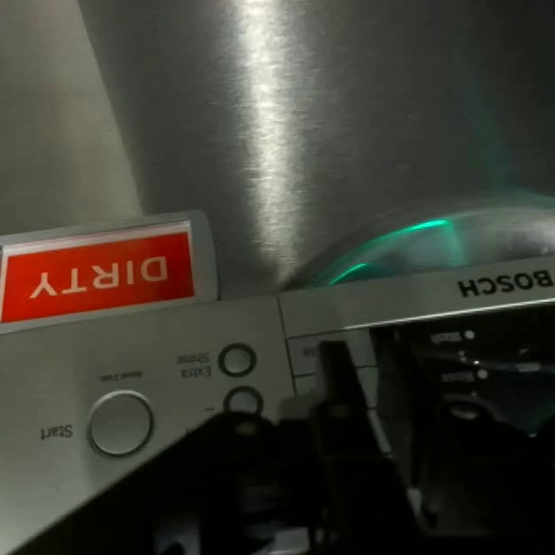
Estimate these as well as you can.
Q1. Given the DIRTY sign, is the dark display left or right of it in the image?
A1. right

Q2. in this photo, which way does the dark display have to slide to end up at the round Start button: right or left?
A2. left

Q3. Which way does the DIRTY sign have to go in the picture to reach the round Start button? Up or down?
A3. down

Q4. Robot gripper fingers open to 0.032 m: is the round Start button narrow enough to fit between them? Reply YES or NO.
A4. YES

